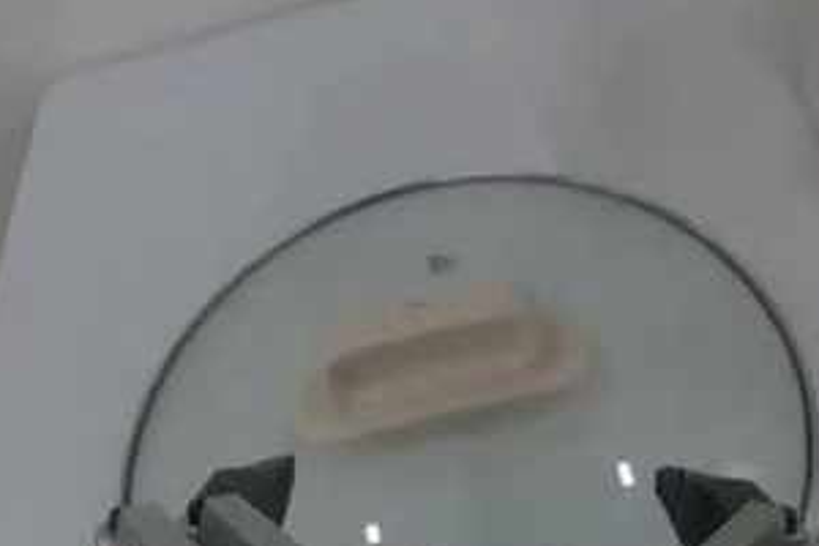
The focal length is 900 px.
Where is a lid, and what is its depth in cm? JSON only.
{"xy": [495, 345], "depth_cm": 34.2}
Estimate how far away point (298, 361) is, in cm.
39.8
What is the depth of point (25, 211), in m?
0.530
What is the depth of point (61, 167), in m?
0.551
